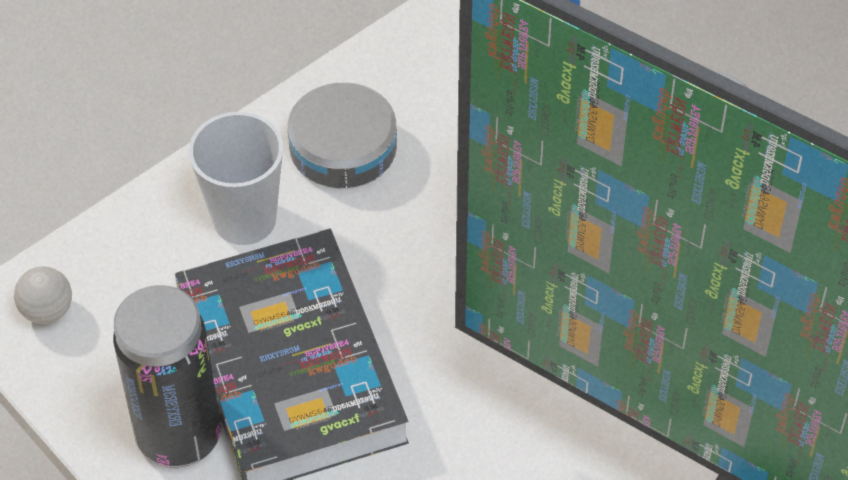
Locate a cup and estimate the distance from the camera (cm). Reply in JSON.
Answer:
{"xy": [239, 160], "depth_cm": 164.6}

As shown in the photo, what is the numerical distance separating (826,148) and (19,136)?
1.73 meters

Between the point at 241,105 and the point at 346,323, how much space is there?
118.3 cm

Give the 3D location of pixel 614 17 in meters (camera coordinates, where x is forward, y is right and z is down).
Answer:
(2.800, 0.247, -0.289)

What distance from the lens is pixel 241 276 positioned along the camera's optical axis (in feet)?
5.23

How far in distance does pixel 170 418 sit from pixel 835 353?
0.47 meters

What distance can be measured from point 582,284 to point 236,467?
1.068ft

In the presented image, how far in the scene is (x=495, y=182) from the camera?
1331 millimetres

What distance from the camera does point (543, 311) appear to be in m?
1.41

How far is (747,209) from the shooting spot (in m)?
1.20

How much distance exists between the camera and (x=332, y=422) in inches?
59.98

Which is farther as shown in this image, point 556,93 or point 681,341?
point 681,341

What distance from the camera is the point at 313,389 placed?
60.60 inches

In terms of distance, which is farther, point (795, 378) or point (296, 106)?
point (296, 106)

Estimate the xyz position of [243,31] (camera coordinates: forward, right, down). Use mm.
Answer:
(2789, -233, -270)

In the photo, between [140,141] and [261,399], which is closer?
[261,399]

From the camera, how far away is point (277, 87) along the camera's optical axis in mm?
1740

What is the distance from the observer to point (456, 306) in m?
1.47

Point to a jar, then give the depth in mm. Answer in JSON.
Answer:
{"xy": [167, 375], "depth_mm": 1432}
